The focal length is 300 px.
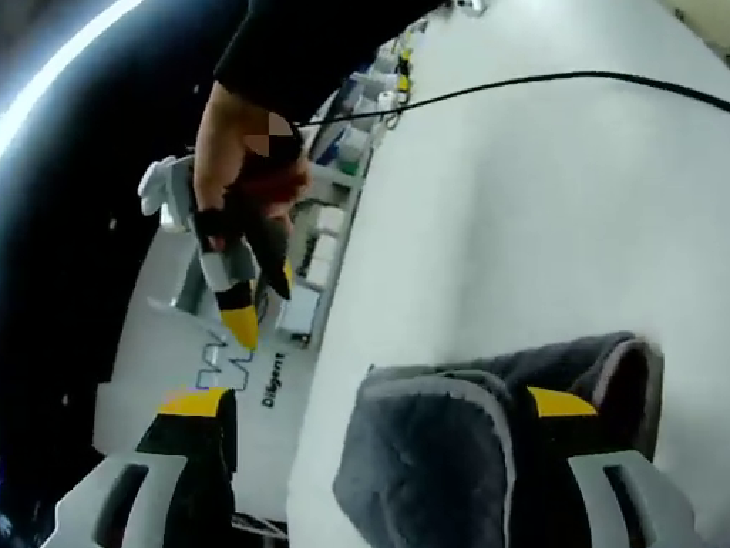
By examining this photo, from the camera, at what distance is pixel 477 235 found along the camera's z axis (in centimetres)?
25.0

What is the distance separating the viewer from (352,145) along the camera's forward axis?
2.908 m

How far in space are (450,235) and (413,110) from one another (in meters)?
0.570

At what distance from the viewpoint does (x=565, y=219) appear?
5.81 inches

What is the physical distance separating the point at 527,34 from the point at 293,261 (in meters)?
2.863

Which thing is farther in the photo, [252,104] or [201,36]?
[201,36]

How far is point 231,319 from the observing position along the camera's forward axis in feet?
0.803

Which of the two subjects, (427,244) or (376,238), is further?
(376,238)

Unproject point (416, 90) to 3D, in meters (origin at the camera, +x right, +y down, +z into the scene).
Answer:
(0.149, -0.540, 0.763)

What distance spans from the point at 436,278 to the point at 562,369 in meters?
0.199

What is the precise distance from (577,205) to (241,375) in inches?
112.15

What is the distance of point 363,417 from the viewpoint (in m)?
0.312

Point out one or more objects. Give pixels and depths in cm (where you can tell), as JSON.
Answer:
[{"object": "black cable", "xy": [596, 74]}, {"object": "white table", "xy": [596, 234], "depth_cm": 12.2}, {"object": "folded dark grey towel", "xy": [447, 476]}]

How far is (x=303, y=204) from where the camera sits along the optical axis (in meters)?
3.133

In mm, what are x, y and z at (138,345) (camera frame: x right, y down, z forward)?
(-2204, 717, 2273)

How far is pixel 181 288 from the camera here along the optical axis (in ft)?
6.550

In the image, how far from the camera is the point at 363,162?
281.1 cm

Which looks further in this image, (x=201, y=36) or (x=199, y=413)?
(x=201, y=36)
